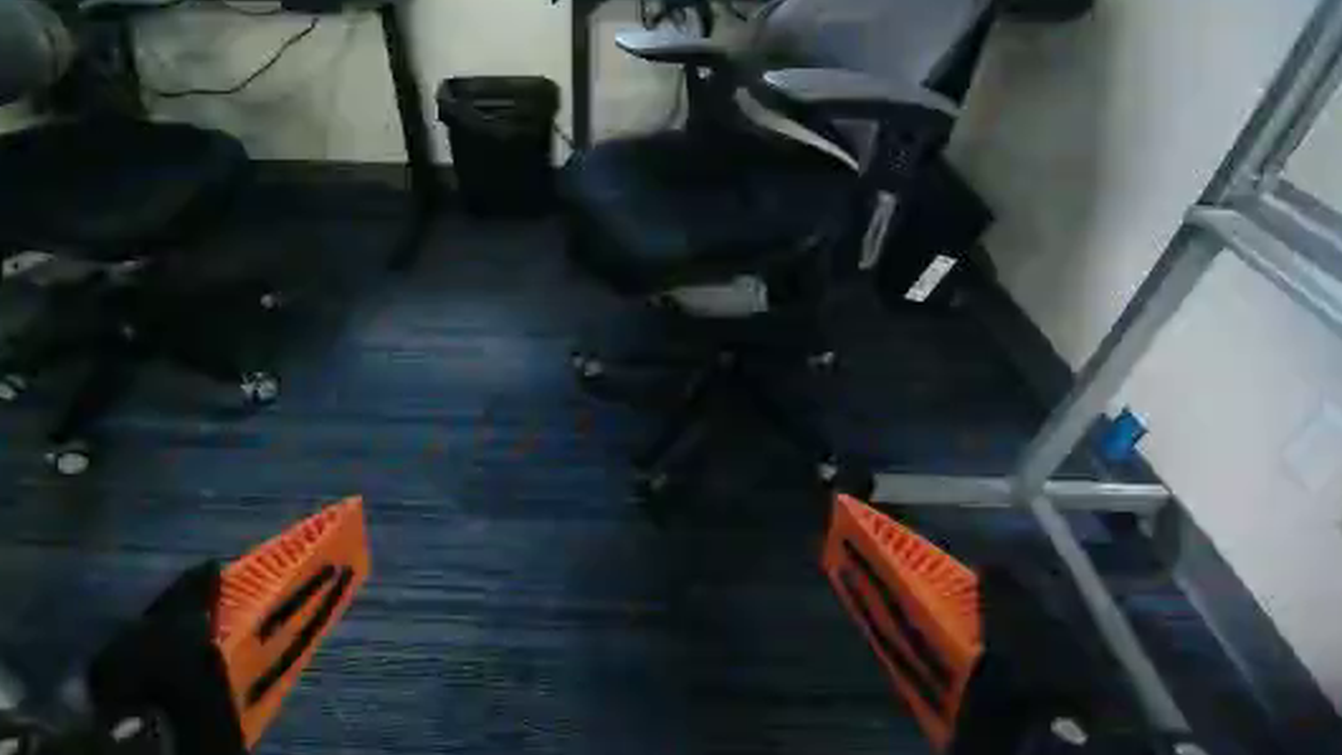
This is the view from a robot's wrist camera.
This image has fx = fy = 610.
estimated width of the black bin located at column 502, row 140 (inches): 12.7
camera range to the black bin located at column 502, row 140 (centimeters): 189.0
